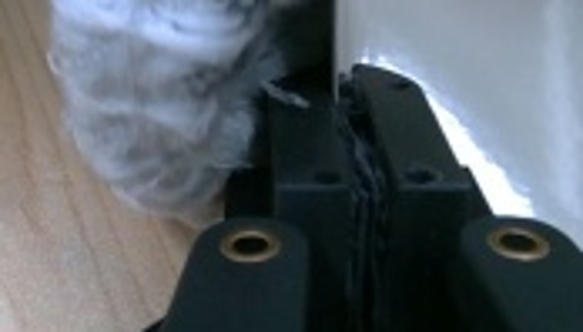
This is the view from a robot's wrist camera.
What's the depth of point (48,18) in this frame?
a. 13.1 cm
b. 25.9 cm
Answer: a
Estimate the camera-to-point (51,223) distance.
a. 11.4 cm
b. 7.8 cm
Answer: a
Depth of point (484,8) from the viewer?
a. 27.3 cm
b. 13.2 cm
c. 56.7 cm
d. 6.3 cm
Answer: b
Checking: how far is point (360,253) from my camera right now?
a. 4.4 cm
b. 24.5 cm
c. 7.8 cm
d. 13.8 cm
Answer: c
